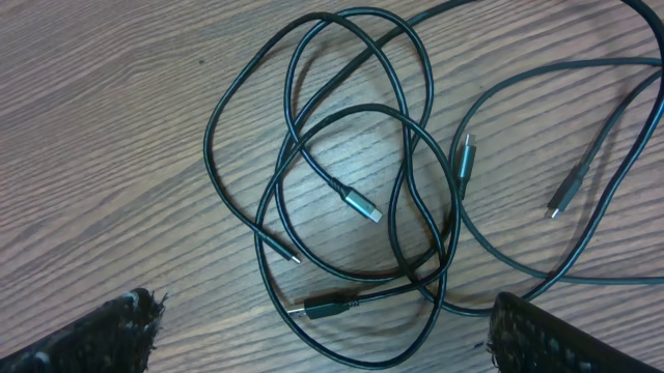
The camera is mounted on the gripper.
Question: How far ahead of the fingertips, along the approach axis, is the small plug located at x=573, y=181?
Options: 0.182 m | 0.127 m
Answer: 0.127 m

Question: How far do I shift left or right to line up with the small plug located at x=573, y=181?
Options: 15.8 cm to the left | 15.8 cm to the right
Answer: 15.8 cm to the right

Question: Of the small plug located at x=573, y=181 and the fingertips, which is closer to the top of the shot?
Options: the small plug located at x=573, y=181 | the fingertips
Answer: the small plug located at x=573, y=181

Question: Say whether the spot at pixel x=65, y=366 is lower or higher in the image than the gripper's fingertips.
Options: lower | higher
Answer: lower

